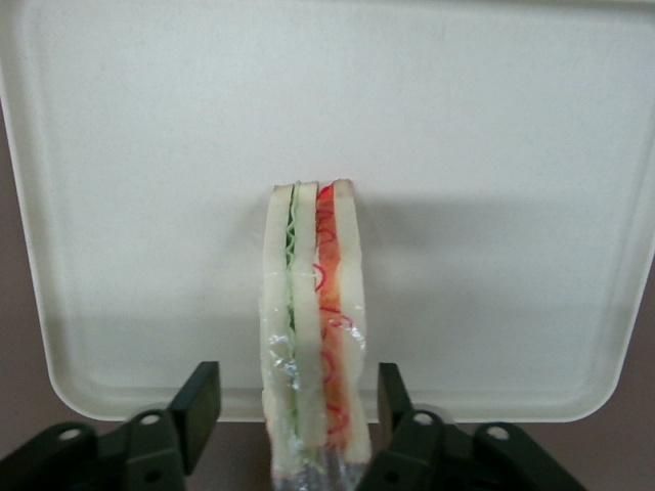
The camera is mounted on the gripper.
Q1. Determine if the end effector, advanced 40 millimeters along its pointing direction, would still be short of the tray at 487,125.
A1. yes

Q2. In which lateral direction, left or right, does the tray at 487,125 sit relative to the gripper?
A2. right

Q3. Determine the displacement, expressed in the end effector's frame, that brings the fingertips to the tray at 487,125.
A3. 104 millimeters to the right, 113 millimeters up and 85 millimeters forward

